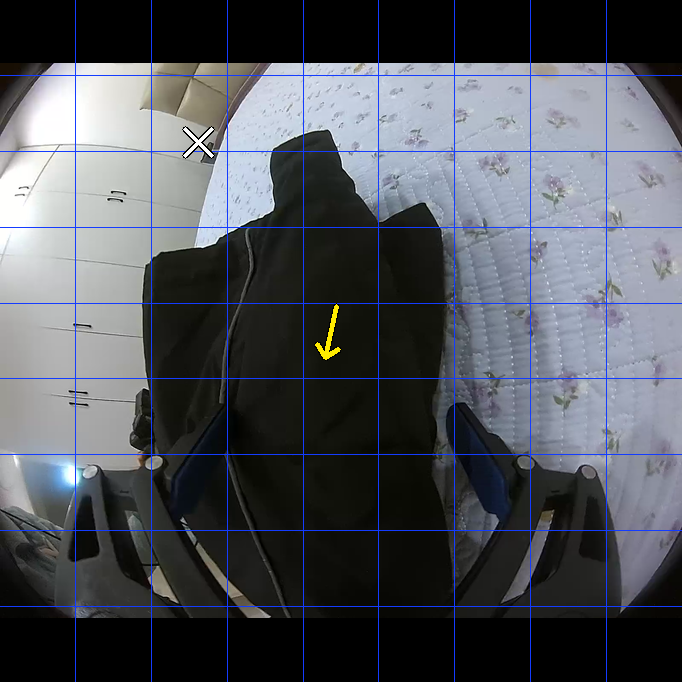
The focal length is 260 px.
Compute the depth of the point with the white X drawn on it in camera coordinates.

It's about 132 cm away.

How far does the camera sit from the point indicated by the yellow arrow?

Roughly 10 cm.

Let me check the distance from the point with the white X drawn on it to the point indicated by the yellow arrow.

Best guess: 218 cm.

